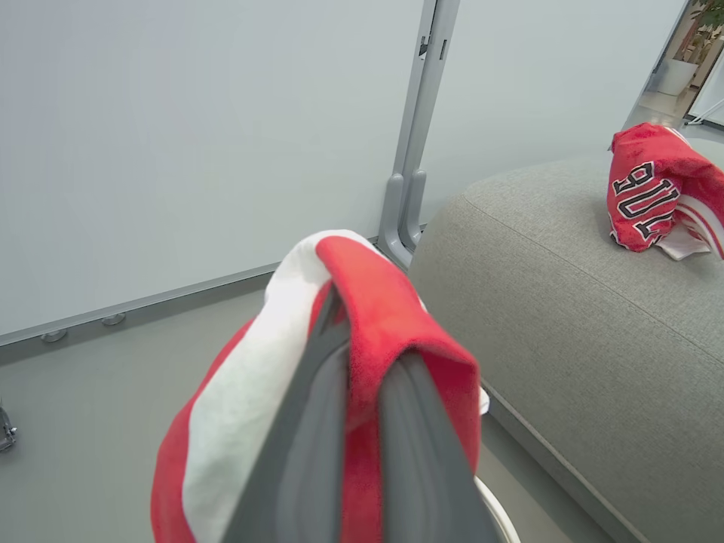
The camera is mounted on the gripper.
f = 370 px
Q1. Which one is farther, camera-wise: the surface at (196,283) or the seat at (621,340)?
A1. The surface at (196,283).

Q2. For this image, determine the depth of the surface at (447,35). Use inches.
A2. Around 26.2 inches.

Q3. Work out how far the surface at (63,317) is from the camera's viewpoint. Use inches.
A3. Around 21.9 inches.

Q4. What's the camera's distance to the surface at (246,84) in inches?
A4. Around 20.3 inches.

Q5. ok so the surface at (124,476) and the surface at (113,293), which one is further away from the camera in this shot
A5. The surface at (113,293).

